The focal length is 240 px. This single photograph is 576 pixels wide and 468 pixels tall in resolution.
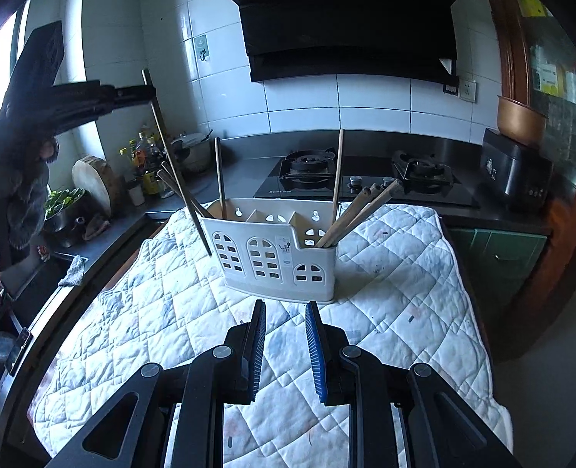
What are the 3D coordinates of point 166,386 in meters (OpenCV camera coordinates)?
(-0.041, 0.051, 0.060)

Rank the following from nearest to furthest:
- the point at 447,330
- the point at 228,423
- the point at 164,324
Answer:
the point at 228,423
the point at 447,330
the point at 164,324

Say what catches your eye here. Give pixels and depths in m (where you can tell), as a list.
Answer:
- sink [53,271]
- round chopping board [95,183]: 0.700 m
- white utensil holder [268,252]: 0.320 m
- black appliance [515,171]
- white quilted cloth [399,295]: 0.347 m
- black gas hob [361,175]

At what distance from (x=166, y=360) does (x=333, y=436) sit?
257 mm

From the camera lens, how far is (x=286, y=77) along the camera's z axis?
0.86 metres

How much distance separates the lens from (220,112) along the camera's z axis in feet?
3.49

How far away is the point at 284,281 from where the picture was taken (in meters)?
0.35

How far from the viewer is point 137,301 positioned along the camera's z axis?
0.40 m

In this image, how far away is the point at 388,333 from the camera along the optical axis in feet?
0.96

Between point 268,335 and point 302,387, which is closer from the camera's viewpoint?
point 302,387

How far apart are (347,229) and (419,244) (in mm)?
282

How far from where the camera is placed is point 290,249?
30.7 cm

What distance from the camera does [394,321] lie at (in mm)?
309

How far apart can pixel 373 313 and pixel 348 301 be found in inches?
1.81

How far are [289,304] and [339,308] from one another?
80mm

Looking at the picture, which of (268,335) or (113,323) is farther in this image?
(113,323)

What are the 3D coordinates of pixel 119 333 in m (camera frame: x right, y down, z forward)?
(-0.310, 0.177, 0.324)

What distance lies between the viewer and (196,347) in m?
0.31
